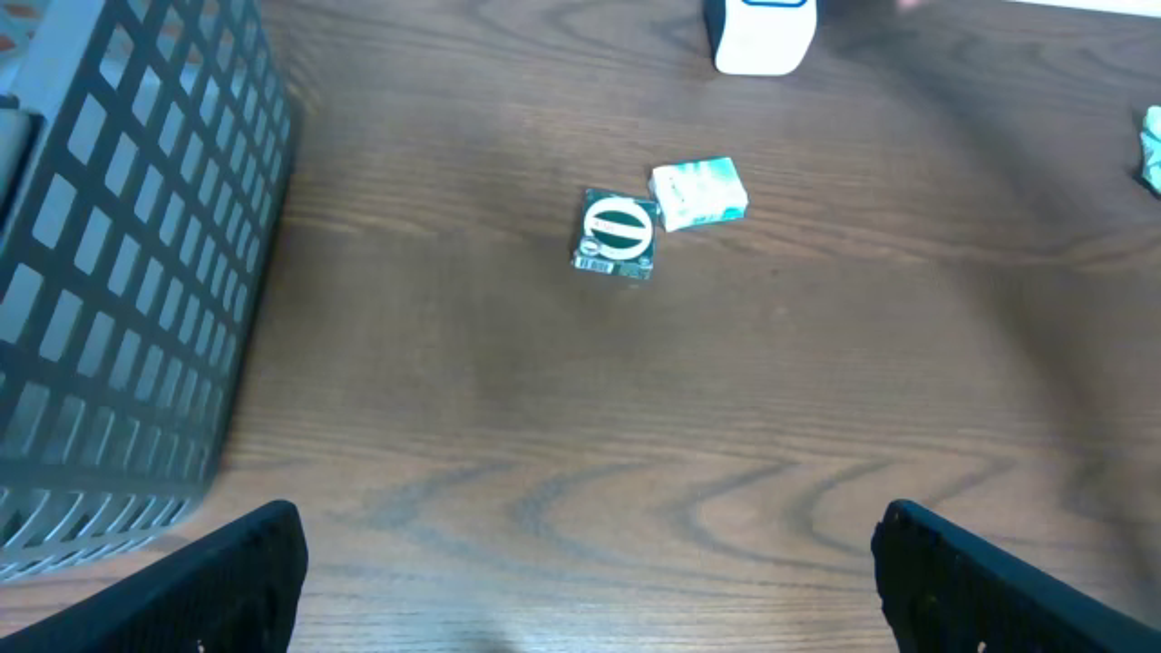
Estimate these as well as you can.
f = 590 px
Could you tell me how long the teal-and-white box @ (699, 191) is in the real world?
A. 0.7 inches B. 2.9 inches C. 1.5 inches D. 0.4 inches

B.

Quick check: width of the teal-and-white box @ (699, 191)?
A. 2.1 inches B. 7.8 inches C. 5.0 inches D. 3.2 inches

A.

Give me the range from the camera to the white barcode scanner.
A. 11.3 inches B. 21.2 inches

B.

